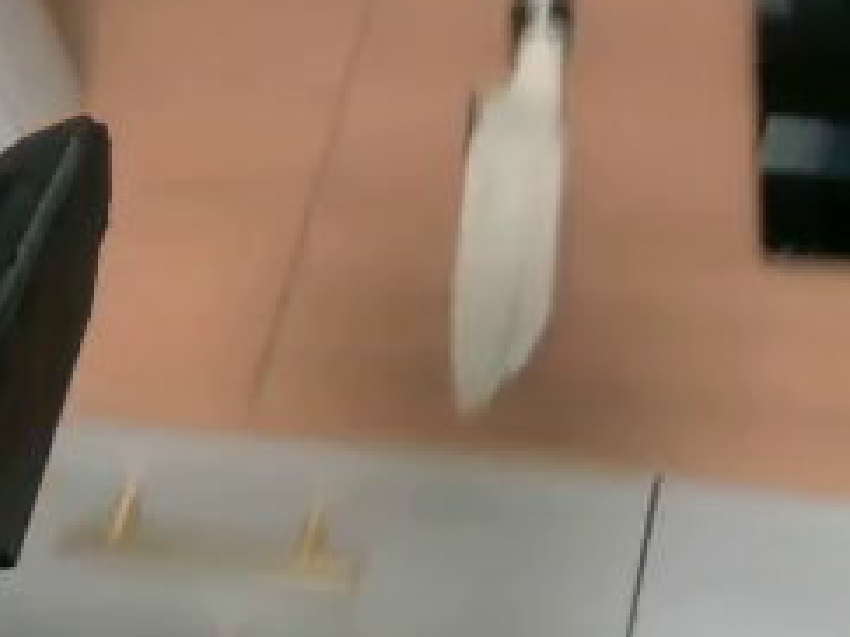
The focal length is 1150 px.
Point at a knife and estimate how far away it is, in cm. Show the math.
Pixel: (515, 148)
Edge pixels: (468, 164), (562, 174)
Size in the image = sqrt((562 - 468)^2 + (174 - 164)^2) = 95 px
Real size ≈ 4.0 cm
Distance = focal length * real size / size in the image = 1150 * 4.0 / 95 = 48.4 cm
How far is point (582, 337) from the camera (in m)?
0.447
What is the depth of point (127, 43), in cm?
56.6
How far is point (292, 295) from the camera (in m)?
0.465
